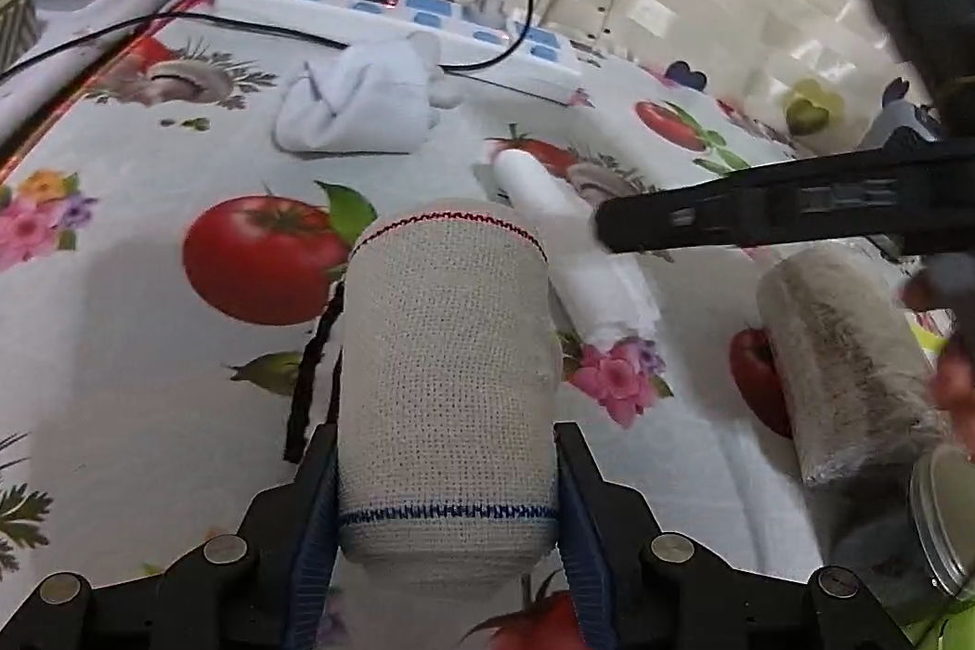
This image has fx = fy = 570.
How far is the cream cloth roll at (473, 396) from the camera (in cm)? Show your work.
Physical span ≈ 4.1 cm
Edges: (341, 393), (552, 399)
Apparent span = sqrt((552 - 341)^2 + (399 - 393)^2) = 211 px
Depth = focal length * physical span / apparent span = 570 * 4.1 / 211 = 11.1 cm
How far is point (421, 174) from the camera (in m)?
0.272
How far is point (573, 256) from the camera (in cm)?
22.4
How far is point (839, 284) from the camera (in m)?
0.216
